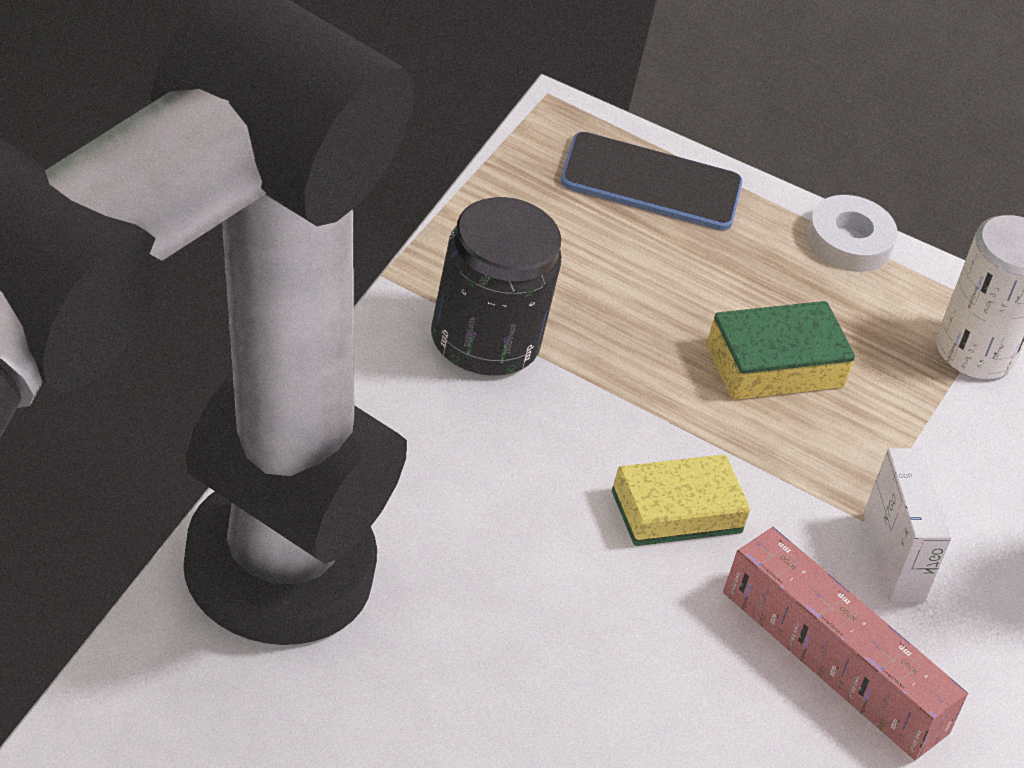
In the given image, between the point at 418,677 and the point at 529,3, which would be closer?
the point at 418,677

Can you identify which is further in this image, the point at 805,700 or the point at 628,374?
the point at 628,374

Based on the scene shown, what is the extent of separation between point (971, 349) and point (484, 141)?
1.17 meters

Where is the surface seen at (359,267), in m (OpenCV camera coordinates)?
(-0.166, -0.127, 3.126)

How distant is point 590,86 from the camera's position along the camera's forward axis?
3.40m

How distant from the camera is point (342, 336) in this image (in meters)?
1.77

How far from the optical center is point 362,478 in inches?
74.10

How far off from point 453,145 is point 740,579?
1339 millimetres

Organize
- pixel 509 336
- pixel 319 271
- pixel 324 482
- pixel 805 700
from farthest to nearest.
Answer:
pixel 509 336
pixel 805 700
pixel 324 482
pixel 319 271

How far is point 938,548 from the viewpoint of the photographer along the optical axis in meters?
2.04

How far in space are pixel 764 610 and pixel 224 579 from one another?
38.4cm

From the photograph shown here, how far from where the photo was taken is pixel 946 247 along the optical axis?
2.81 m

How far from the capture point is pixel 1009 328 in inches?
87.20

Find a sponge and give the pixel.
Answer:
(680,499)

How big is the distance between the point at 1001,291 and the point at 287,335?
0.68 m

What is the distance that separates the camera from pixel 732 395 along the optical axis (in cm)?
219.4

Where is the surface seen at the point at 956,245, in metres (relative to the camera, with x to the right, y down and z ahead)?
(0.433, -0.135, 2.801)

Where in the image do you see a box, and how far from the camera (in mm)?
(844, 643), 1983 mm

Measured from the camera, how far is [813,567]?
2026 millimetres
